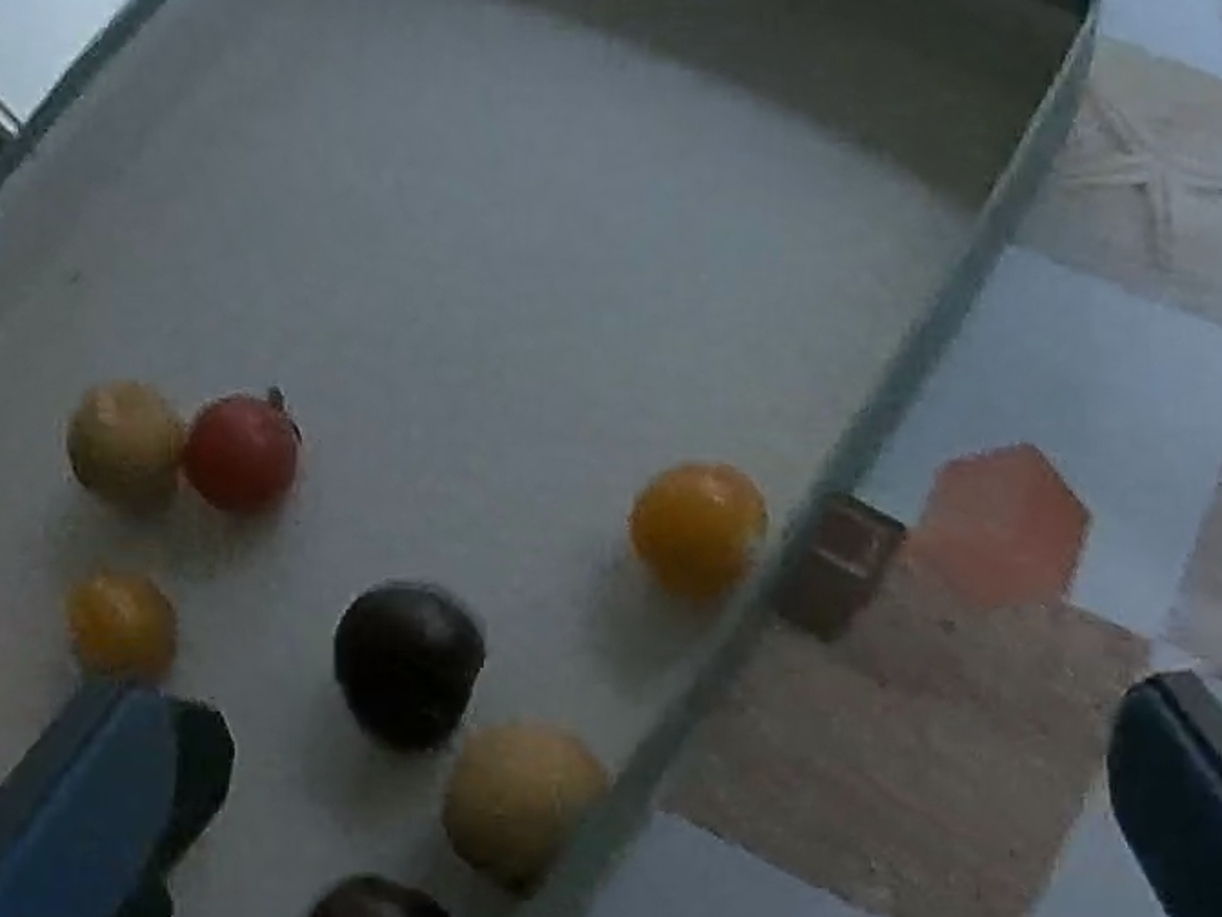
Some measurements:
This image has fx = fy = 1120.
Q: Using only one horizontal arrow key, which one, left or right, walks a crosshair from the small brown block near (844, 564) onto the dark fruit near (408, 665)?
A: Left.
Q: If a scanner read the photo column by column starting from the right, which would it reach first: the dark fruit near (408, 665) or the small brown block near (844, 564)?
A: The small brown block.
